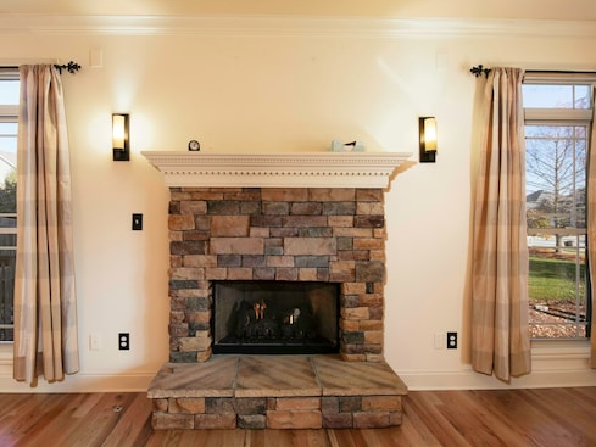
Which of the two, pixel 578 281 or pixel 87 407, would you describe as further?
pixel 578 281

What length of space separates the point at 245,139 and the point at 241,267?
0.91m

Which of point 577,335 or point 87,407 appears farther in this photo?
point 577,335

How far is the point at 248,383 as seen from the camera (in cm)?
194

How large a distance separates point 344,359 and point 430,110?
188 cm

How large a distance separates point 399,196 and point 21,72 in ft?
9.10

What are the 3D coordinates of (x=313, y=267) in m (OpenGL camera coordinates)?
(0.10, -0.30, -2.24)

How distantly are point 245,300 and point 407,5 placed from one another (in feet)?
7.54

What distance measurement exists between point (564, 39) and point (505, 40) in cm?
44

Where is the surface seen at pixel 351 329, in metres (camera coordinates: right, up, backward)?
(0.35, -0.72, -2.26)

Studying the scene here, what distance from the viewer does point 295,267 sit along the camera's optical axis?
223cm

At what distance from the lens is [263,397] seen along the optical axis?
189 cm

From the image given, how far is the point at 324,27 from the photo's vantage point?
233 centimetres

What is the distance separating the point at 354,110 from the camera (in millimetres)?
2399

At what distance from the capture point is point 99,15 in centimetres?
216

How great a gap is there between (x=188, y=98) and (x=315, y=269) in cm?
151

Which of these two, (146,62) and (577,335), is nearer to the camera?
(146,62)

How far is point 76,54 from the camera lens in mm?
2208

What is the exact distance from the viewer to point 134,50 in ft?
7.35

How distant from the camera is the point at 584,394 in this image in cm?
247

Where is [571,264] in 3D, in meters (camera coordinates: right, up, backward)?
(2.07, -0.32, -2.67)
